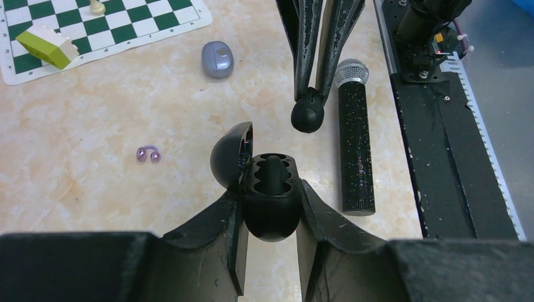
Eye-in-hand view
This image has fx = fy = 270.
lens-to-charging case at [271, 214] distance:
0.099 metres
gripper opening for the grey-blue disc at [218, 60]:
0.048 metres
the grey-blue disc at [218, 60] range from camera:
0.412 metres
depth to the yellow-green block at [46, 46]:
0.397 metres
